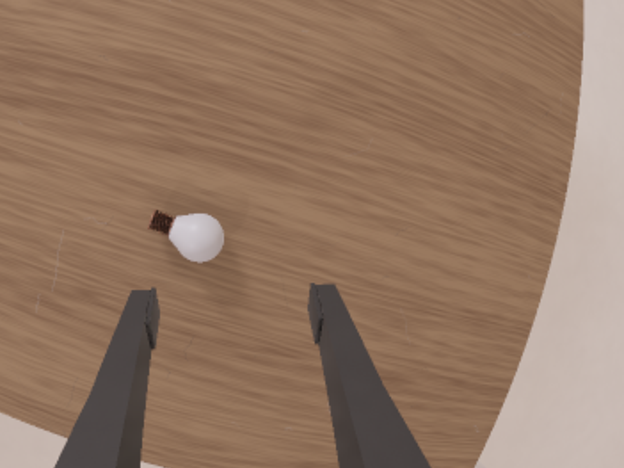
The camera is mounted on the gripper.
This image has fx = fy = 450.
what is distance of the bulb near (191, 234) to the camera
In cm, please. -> 21.6
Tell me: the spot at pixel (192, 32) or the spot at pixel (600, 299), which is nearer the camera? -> spot at pixel (192, 32)
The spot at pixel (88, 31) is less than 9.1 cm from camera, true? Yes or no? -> No
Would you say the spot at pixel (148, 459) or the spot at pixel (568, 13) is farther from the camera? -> spot at pixel (568, 13)
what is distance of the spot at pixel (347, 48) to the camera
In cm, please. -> 25.2
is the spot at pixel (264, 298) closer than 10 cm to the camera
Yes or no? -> No
